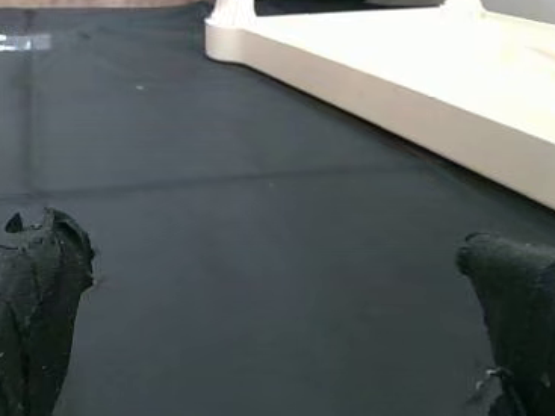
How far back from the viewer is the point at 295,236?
0.288 meters

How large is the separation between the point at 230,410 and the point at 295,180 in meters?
0.175

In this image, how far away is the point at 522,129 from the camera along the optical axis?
0.349m

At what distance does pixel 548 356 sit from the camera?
83mm

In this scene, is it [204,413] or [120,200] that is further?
[120,200]

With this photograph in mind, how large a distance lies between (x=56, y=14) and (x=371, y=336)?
64.1cm

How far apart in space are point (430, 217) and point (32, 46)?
425 mm

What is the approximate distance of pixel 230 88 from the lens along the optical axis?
492 mm

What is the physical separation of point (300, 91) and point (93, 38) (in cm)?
24.8

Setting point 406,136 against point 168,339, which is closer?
point 168,339

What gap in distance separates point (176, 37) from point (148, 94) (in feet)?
0.651

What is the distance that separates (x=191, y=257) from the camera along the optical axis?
10.42 inches

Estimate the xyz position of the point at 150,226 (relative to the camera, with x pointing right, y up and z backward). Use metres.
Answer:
(-0.059, -0.008, -0.286)

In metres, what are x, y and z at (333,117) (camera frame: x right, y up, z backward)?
(0.040, 0.066, -0.450)

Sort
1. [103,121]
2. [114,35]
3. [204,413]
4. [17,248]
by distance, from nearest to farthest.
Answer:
[17,248]
[204,413]
[103,121]
[114,35]

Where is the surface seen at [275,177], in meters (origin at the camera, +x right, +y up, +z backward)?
(-0.001, 0.017, -0.348)

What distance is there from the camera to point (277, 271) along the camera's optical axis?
260 mm

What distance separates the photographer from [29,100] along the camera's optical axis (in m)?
0.429

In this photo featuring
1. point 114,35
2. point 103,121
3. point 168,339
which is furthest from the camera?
point 114,35

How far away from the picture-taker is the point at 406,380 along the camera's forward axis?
20.8 centimetres

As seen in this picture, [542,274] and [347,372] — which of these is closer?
[542,274]

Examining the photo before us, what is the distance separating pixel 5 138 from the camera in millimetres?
367

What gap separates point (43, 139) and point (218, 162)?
110 millimetres
